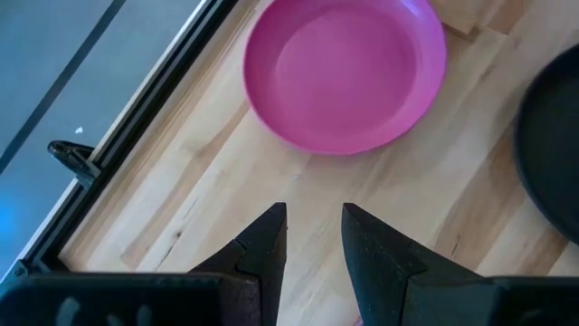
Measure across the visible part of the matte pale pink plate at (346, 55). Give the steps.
True size ≈ 19.0 cm
Edges: (244, 76), (442, 76)
Apparent size = 442 - 244 = 198 px
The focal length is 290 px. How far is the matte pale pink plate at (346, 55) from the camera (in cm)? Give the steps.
Distance from the camera = focal length × true size / apparent size = 290 × 19.0 / 198 = 27.8 cm
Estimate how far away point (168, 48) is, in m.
0.352
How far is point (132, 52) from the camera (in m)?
1.482
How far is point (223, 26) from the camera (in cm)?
34.8
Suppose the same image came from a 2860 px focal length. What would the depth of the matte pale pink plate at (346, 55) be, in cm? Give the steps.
Distance from the camera = focal length × true size / apparent size = 2860 × 19.0 / 198 = 274.4 cm
